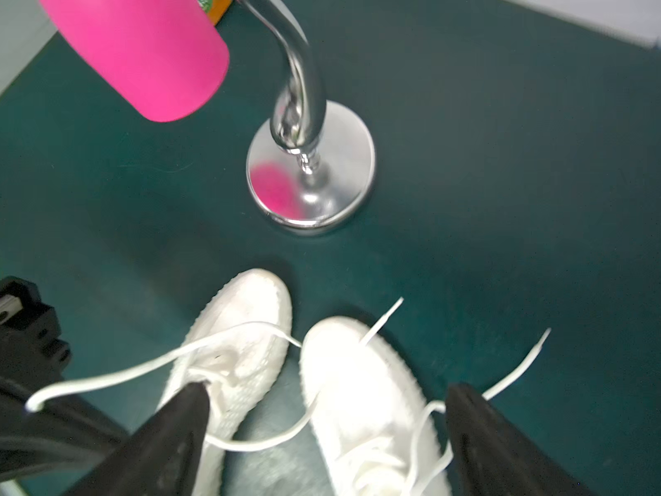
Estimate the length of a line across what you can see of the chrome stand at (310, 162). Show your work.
True size ~ 16.2 cm
Endpoints: (306, 40), (313, 233)
Size in the image = sqrt((313 - 306)**2 + (233 - 40)**2) = 193 px
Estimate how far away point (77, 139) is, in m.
0.39
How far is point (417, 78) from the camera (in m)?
0.35
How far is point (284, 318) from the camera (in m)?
0.26
